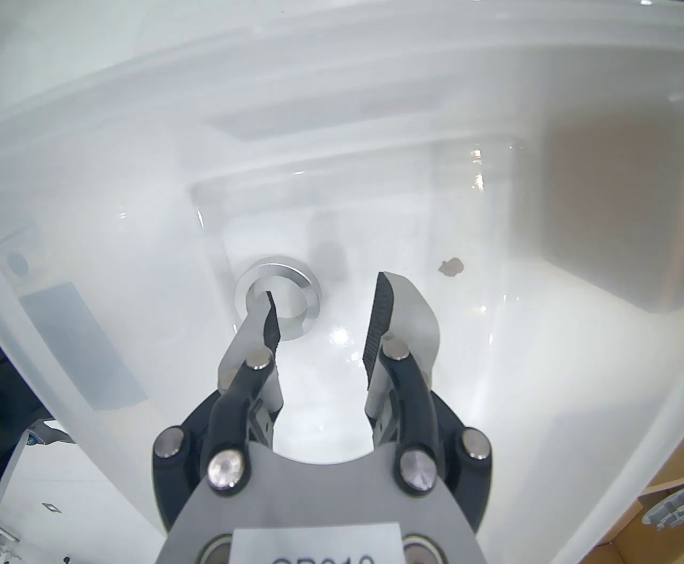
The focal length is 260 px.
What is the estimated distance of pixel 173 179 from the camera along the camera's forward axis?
13.6 centimetres

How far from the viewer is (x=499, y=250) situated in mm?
145

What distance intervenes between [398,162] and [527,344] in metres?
0.15

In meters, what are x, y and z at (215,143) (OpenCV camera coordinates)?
(-0.062, -0.071, 0.128)

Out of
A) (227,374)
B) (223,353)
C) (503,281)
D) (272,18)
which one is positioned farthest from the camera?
(223,353)

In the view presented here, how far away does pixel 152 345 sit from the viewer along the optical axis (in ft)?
0.61

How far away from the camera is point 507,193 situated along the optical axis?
13.1cm

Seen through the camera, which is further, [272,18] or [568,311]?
[568,311]

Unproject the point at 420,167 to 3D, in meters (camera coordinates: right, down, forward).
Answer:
(0.044, -0.058, 0.129)

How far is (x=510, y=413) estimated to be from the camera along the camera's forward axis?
20.1 cm

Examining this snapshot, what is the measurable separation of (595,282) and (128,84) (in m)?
0.29

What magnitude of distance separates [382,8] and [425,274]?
0.432ft

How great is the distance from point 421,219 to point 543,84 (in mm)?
85

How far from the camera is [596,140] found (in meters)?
0.12

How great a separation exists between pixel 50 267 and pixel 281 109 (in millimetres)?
184

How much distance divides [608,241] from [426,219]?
4.39 inches

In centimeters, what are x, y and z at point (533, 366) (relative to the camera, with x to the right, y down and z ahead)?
(14.4, 6.2, 18.0)

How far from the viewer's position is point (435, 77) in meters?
0.11

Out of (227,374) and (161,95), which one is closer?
(227,374)

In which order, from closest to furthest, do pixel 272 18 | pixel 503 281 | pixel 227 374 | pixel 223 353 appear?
pixel 227 374, pixel 272 18, pixel 503 281, pixel 223 353

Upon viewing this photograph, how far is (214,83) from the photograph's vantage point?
11.7 centimetres

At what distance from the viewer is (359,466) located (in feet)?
0.20

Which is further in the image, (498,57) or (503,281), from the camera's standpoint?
(503,281)
